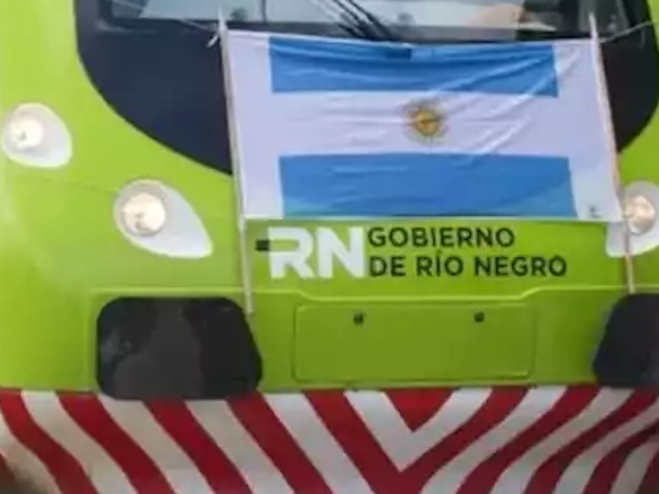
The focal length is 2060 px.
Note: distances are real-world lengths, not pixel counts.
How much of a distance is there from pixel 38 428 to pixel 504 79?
69.4 inches

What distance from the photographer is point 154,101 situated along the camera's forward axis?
5.92m

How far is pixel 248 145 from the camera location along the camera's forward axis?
5.93m

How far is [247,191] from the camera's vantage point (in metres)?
5.87

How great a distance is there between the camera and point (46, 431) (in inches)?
228

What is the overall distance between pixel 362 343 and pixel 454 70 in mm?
924

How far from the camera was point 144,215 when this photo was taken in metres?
5.77

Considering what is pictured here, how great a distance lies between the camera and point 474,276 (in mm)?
6004

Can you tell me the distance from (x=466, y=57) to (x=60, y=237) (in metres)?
1.41

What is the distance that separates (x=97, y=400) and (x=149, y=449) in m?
0.24

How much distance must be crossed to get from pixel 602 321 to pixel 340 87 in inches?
40.7

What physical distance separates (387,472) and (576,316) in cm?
72

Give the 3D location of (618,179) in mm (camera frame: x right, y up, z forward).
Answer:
(872, 207, 6275)

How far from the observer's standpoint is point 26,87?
5.86m

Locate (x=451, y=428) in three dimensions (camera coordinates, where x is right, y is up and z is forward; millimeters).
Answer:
(350, -524, 6023)

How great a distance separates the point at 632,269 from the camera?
20.3 feet

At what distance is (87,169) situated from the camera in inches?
227

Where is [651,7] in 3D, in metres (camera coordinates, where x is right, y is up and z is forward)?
(1.03, 0.77, 6.64)
